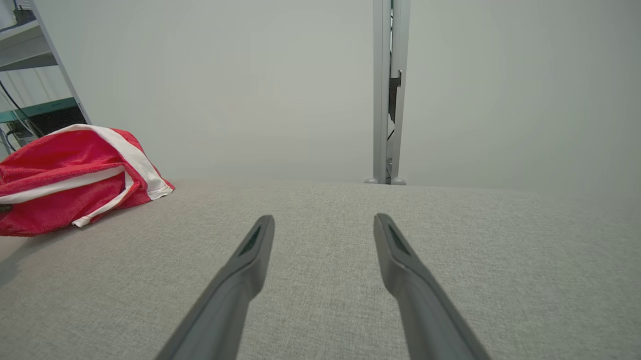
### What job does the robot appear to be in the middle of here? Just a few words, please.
Possibly handling or folding cloth

### I want to know how far point 519,75 is from point 443,13. Report lengths in meters. A rough figure will do.
~0.19 m

### is point 519,75 more distant from the lens than point 594,245
yes

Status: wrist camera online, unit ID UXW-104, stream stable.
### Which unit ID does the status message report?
UXW-104

### Roughly how much farther back than the garment seen at 65,175 is the metal post seen at 390,100, in meters? A rough figure will do.
~0.28 m

### In terms of distance to the camera, which is greater: point 342,273 or point 443,13?
point 443,13

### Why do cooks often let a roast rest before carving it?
Resting helps the meat hold on to its juices when it is sliced.

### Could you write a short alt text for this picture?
Gripper facing crumpled red-and-white cloth

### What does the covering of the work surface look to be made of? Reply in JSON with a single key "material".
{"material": "woven fabric"}

